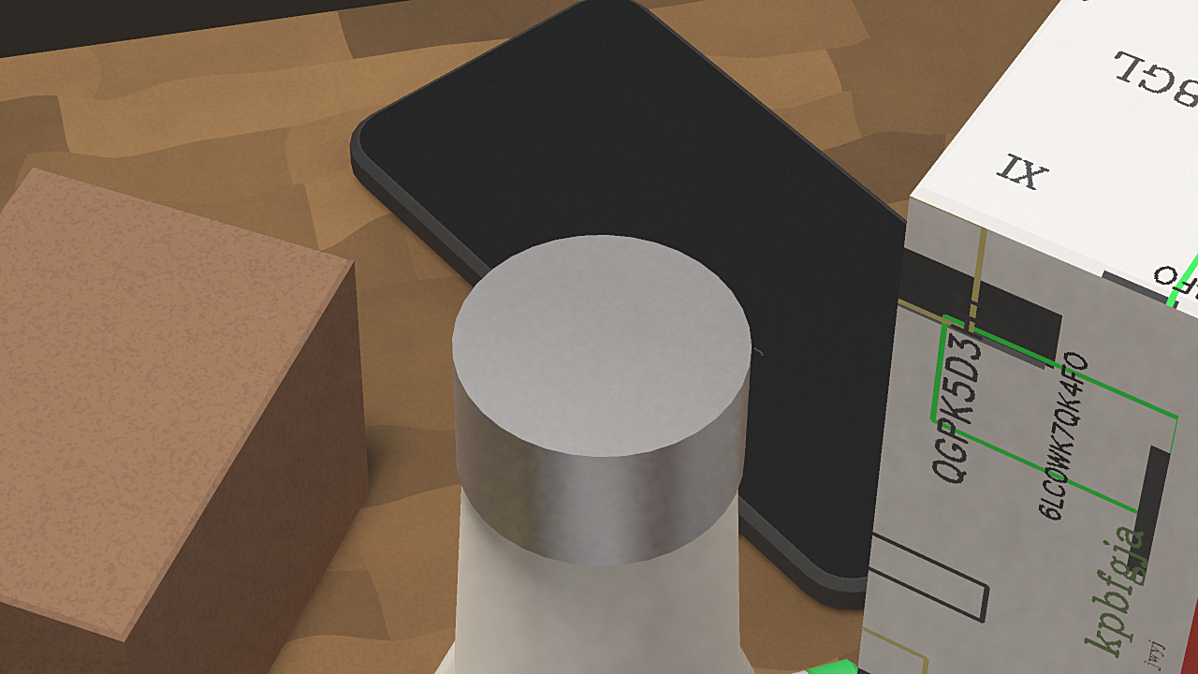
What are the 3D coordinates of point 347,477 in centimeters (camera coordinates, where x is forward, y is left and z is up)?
(60.9, 4.5, -2.5)

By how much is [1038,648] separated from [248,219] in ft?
1.213

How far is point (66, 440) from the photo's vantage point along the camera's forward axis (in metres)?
0.549

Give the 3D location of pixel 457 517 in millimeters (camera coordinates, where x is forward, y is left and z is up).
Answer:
(621, 26, -33)

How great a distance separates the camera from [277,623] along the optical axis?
59.3 centimetres

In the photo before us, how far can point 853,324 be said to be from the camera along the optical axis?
64.3cm

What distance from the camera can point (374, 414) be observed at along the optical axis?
638 mm

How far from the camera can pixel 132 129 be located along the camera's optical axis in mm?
689

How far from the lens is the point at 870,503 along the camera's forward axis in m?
0.614

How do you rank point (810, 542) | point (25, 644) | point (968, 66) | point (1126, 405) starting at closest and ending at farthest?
point (1126, 405) < point (25, 644) < point (810, 542) < point (968, 66)

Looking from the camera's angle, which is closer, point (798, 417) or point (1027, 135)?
point (1027, 135)

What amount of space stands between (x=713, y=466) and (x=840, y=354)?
0.993ft

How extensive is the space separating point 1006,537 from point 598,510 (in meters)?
0.043

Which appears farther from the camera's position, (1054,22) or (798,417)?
(798,417)

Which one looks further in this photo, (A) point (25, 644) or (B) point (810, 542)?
(B) point (810, 542)

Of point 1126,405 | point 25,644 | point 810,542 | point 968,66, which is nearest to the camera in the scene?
point 1126,405

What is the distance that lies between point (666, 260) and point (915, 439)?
0.144 ft

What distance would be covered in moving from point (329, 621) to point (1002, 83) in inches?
12.77

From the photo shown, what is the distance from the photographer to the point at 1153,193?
0.955 ft

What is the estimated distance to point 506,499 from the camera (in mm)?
339

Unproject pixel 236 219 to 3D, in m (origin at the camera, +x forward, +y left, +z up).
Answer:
(0.672, 0.072, 0.023)

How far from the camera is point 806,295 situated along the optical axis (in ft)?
2.127

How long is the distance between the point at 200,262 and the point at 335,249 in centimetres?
9.2
